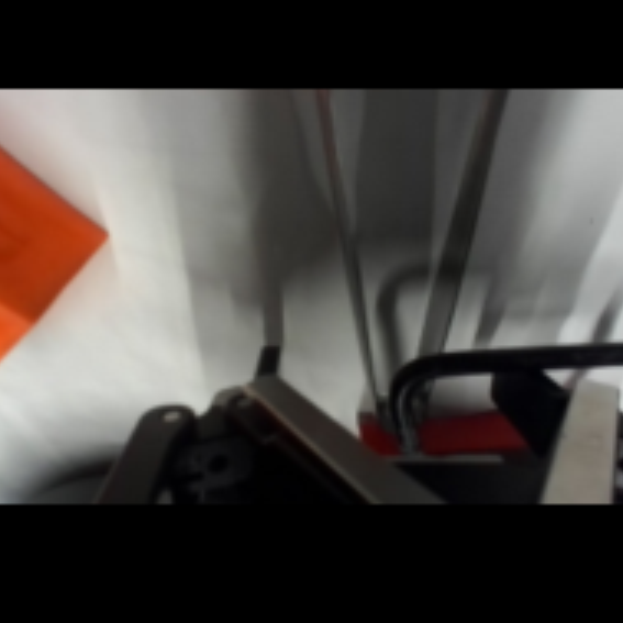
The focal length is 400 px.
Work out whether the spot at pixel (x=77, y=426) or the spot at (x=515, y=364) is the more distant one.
spot at pixel (x=77, y=426)

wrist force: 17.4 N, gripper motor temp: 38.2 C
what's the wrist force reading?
17.4 N

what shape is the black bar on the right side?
a rod with a rounded bend

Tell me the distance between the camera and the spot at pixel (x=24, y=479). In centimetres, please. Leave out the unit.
21.8

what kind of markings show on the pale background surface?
blurry grey shadow streaks

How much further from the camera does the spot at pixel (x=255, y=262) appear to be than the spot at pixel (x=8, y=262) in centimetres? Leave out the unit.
4.6

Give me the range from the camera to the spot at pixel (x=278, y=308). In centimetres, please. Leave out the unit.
16.3

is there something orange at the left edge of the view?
yes, there is

